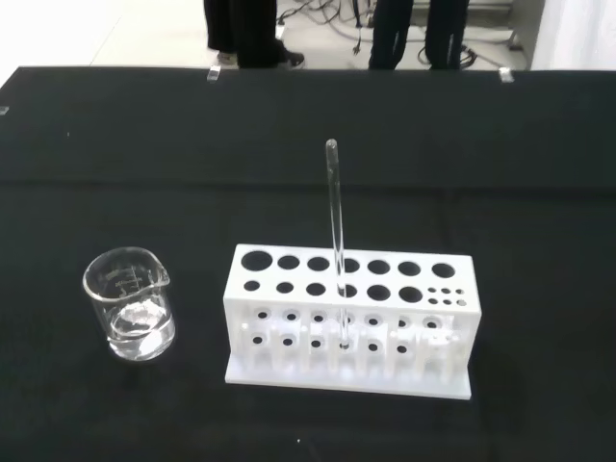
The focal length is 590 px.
What's the z-distance of the surface at (64,93) from the camera? -> approx. 983 millimeters
What's the z-distance of the surface at (294,215) from the camera? -> approx. 744 millimeters
What's the z-distance of the surface at (141,310) from the camera? -> approx. 544 millimeters
What's the z-distance of the surface at (326,394) from the camera? -> approx. 551 millimeters
What's the z-distance of the surface at (172,26) from the camera? -> approx. 2593 millimeters
